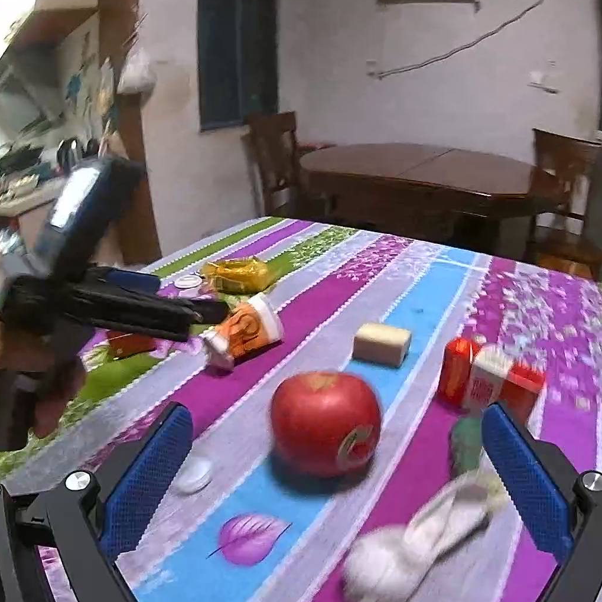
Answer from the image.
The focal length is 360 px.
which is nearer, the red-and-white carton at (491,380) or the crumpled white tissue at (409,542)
the crumpled white tissue
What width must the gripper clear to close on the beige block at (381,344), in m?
0.052 meters
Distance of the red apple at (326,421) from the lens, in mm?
204 millimeters
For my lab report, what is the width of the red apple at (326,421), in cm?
7.0 centimeters
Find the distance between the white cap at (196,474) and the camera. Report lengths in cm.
22.4 centimeters
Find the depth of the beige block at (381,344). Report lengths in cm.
32.6 centimeters
